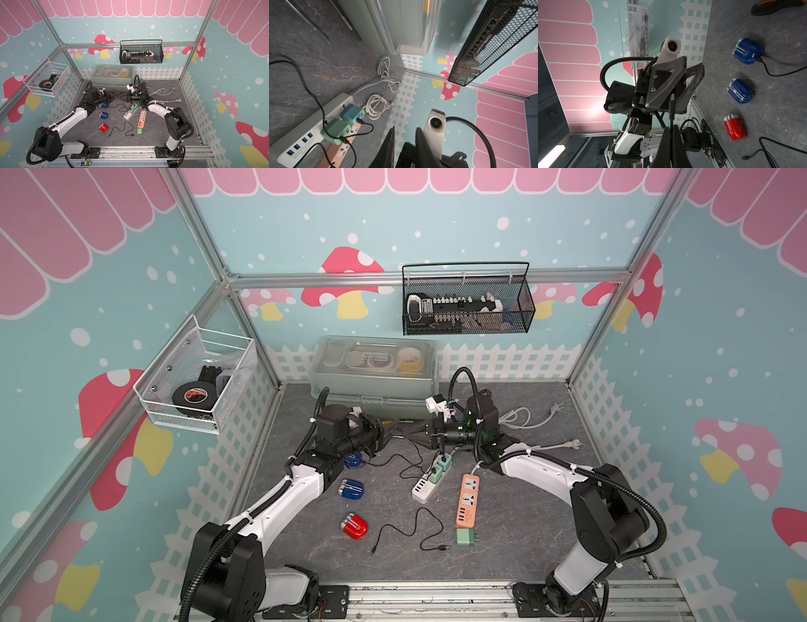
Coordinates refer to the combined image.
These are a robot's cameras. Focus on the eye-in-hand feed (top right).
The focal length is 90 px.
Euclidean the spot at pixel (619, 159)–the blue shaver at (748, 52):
54.3 cm
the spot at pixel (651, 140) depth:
42.6 cm
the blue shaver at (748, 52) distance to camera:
25.1 cm
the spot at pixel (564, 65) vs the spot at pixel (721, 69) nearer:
the spot at pixel (721, 69)
